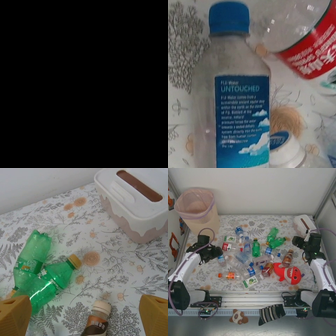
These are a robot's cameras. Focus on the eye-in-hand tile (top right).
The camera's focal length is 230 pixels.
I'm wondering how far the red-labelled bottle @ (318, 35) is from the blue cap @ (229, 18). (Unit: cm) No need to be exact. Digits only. 6
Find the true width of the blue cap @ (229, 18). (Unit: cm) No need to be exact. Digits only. 3
